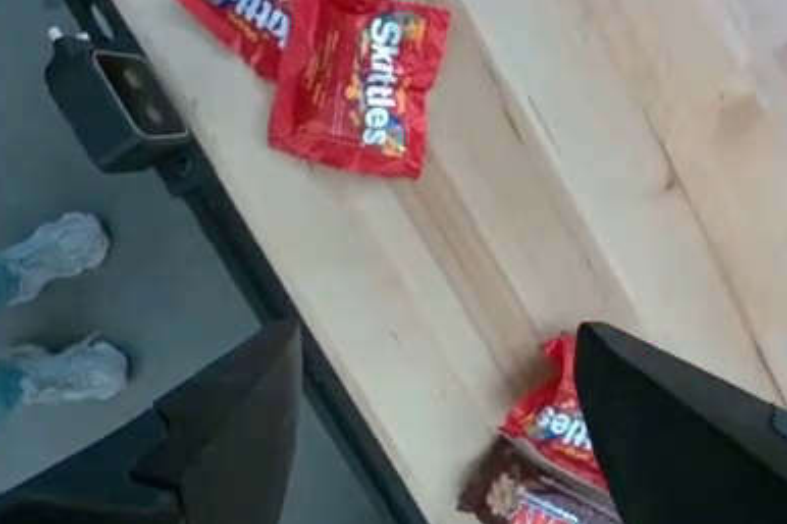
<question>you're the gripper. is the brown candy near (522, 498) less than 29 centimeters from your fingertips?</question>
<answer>yes</answer>
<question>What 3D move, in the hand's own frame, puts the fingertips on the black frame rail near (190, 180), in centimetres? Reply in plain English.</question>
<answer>The fingertips will meet the black frame rail near (190, 180) after a gripper-frame move of 10.9 centimeters left, 2.7 centimeters down and 21.5 centimeters forward.</answer>
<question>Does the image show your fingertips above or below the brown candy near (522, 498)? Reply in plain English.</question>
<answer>In the image, the fingertips are above the brown candy near (522, 498).</answer>
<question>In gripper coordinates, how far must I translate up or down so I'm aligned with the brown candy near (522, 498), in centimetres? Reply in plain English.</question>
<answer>In the end effector's frame, the vertical correction needed to align with the brown candy near (522, 498) is 16.1 centimeters down.</answer>
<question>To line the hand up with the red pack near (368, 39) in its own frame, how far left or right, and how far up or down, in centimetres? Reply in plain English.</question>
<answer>To center the red pack near (368, 39) on the tool axis, the gripper moves 2.2 centimeters left and 3.9 centimeters up.</answer>
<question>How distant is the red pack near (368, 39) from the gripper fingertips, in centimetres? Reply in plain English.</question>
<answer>Measured from the fingertips, the red pack near (368, 39) is 20.9 centimeters away.</answer>
